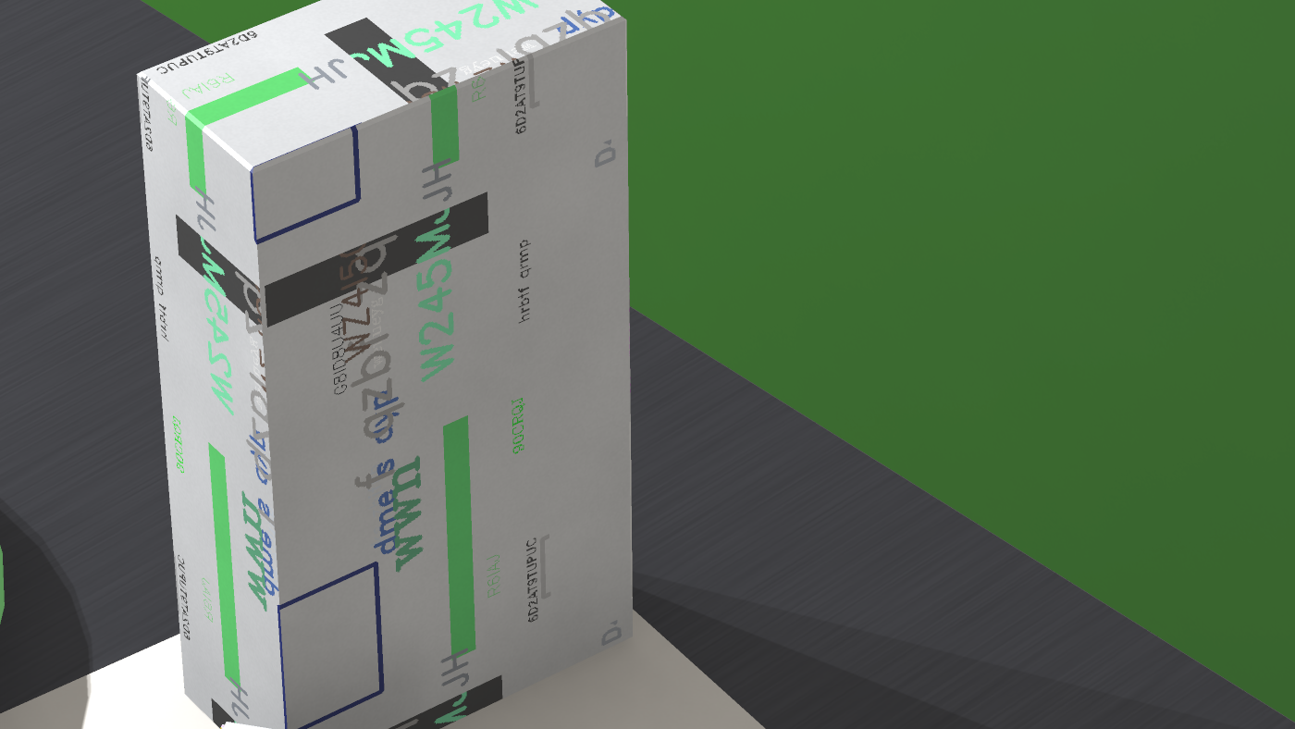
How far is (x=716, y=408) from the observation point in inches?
50.51

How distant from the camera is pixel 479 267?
44.18 inches

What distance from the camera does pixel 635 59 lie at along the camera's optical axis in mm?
1454

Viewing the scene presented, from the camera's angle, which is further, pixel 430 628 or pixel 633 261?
pixel 633 261

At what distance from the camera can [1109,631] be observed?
3.991ft

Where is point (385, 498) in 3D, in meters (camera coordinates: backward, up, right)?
(-1.140, -0.029, -0.056)

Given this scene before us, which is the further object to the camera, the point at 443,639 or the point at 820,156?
the point at 820,156

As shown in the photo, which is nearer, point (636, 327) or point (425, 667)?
point (425, 667)

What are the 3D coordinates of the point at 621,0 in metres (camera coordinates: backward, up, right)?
(-1.447, 0.099, -0.007)

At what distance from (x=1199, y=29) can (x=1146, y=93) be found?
3.0cm

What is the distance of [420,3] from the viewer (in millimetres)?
1115

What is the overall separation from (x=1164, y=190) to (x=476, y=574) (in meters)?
0.234

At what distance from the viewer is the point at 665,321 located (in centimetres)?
149.8

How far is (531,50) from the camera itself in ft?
3.613

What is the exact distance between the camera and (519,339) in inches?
44.91

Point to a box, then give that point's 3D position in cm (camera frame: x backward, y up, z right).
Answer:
(394, 355), at (-112.0, 0.2, -5.3)

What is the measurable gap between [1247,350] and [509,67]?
0.286 meters

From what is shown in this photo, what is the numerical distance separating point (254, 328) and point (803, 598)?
18.6 cm
